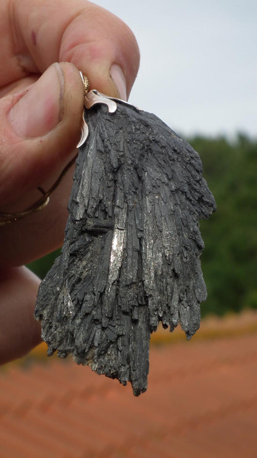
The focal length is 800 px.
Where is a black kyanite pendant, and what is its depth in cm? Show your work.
Location: (126, 244)
Endpoints: (109, 375), (146, 113)
Size in the image = sqrt((146 - 109)**2 + (375 - 113)**2) = 265 px
True size ~ 4.8 cm
Depth = focal length * true size / size in the image = 800 * 4.8 / 265 = 14.5 cm
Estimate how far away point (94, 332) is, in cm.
14.1
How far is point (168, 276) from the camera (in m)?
0.144
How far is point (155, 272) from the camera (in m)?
0.143
